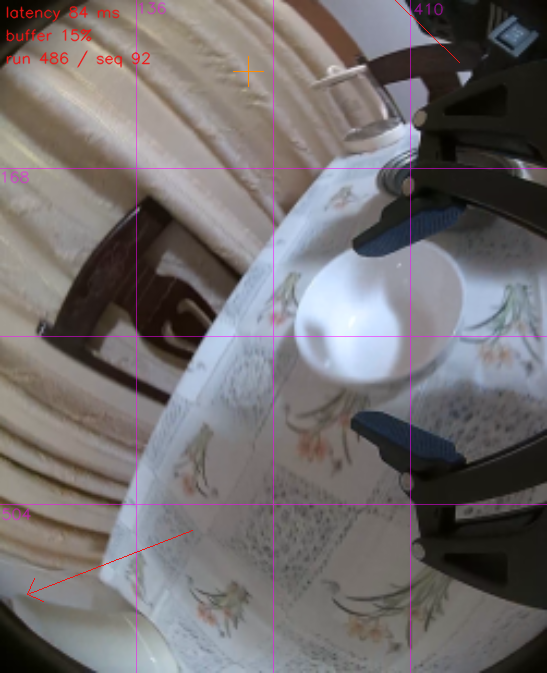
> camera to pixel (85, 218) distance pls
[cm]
38.4cm
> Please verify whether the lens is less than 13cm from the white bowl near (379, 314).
No
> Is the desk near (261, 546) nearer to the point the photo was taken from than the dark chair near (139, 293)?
Yes
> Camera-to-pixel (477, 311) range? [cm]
15.5cm
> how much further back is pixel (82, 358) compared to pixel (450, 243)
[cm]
21.2cm
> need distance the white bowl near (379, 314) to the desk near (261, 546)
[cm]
20.2cm
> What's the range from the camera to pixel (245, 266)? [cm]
55.0cm
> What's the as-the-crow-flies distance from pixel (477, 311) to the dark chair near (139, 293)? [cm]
56.2cm
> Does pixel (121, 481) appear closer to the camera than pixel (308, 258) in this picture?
No
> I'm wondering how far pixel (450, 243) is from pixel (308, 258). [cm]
17.0cm
